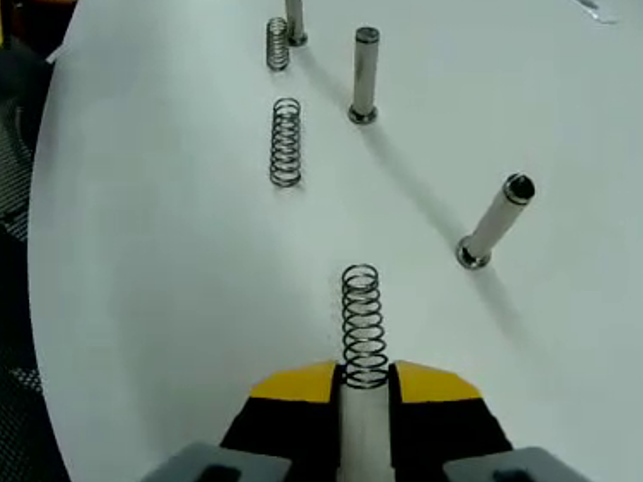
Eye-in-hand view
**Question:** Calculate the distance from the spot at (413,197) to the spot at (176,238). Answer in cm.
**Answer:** 12.1 centimeters

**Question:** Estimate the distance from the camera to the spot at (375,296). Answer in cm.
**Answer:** 15.6 centimeters

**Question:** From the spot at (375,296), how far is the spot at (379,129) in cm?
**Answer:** 9.6 centimeters

